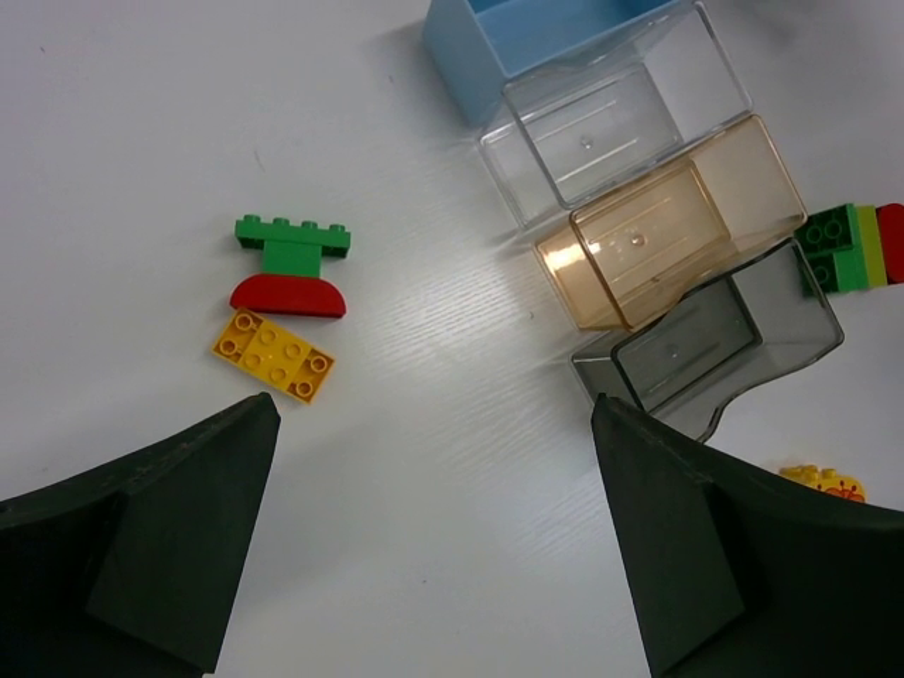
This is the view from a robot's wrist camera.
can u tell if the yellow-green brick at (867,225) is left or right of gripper right
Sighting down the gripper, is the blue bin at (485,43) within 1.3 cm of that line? no
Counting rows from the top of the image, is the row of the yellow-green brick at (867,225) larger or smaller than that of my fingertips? smaller
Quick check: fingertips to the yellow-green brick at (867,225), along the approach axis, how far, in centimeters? around 25.4 cm
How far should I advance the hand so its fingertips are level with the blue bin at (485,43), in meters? around 0.243 m
